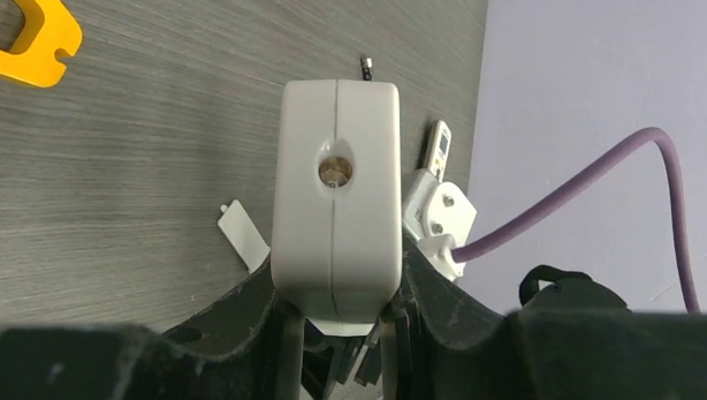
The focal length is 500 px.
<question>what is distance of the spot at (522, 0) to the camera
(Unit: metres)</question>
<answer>About 0.884m</answer>
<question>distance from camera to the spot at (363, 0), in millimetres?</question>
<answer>About 488mm</answer>
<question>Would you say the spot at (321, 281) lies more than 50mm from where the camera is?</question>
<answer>Yes</answer>
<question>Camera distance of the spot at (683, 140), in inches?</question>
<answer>About 30.2in</answer>
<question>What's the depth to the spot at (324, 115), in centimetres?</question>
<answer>About 7.8cm</answer>
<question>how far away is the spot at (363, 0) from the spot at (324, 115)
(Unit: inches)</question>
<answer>About 17.7in</answer>
